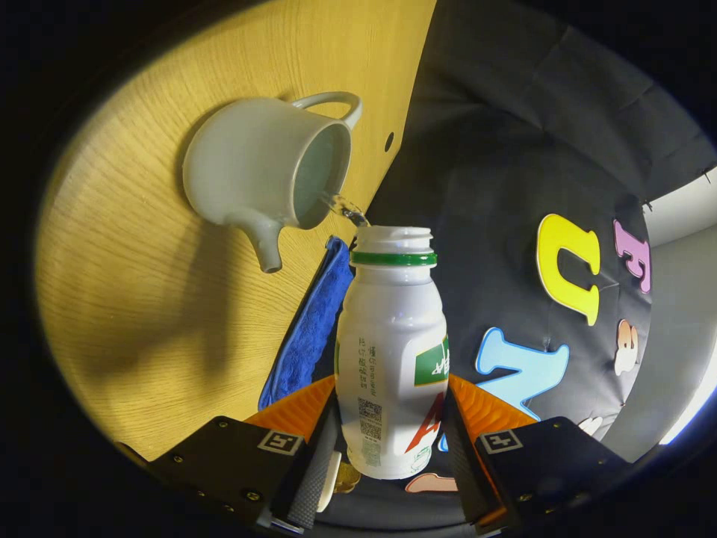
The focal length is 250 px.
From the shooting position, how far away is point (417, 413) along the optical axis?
87mm

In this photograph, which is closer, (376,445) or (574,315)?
(376,445)

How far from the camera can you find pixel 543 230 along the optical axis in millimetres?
483

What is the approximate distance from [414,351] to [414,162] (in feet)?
2.000

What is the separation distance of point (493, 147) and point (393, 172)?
305 mm

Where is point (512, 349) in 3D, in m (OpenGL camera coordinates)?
(0.327, -0.198, -0.406)

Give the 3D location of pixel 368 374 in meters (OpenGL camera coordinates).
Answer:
(0.003, -0.048, -0.087)

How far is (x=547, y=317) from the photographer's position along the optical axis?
1.376 feet

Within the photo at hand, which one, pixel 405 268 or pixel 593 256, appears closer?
pixel 405 268

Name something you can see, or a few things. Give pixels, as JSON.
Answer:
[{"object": "white water bottle", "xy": [393, 336]}, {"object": "wooden table", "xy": [134, 299]}]

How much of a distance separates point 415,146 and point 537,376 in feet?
2.403

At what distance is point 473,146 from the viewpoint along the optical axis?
51.6 cm

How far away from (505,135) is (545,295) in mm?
522

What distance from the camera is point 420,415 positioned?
88 mm

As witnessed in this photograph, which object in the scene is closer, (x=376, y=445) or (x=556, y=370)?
(x=376, y=445)

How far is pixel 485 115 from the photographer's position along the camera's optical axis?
18.87 inches

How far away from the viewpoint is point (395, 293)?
0.089 m

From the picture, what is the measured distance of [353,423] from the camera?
0.099m
